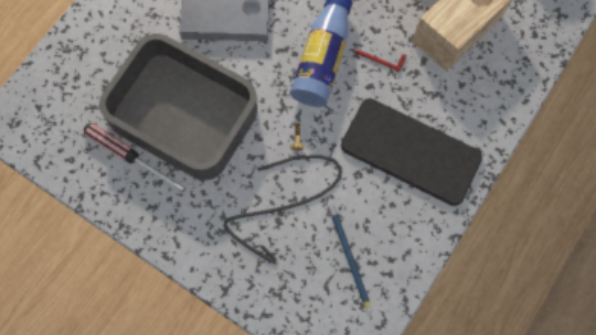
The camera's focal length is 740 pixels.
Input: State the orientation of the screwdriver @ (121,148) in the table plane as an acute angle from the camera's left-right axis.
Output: 32 deg.
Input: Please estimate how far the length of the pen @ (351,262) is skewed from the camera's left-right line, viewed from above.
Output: 71 deg.
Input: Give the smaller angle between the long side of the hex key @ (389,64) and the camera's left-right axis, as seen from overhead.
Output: 24 deg.
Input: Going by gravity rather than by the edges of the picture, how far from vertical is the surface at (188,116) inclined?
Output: 90 deg.
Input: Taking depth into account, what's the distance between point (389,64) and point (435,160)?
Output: 121 millimeters.
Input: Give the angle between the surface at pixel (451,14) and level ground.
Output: 0 deg.
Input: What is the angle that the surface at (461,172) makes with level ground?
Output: 0 deg.
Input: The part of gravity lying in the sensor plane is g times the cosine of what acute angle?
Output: 74 deg.
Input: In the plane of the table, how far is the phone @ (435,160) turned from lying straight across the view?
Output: 27 deg.
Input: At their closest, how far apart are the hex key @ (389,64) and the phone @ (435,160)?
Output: 44 millimeters.
